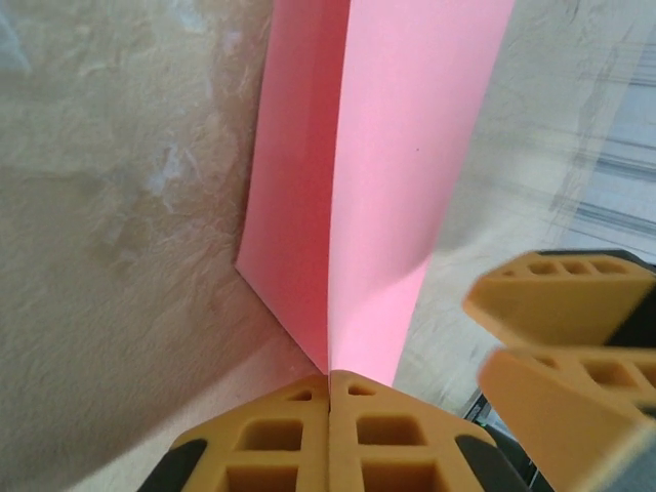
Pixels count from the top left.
Q1. Which is the far one, the paper @ (x=390, y=174) or the spot at (x=577, y=54)?
A1. The spot at (x=577, y=54) is further away.

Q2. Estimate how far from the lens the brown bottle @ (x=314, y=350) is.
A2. This photo doesn't show any brown bottle.

Q3. Please tell me the depth of the spot at (x=251, y=168) as seen from the camera.
A3. 7.9 cm from the camera.

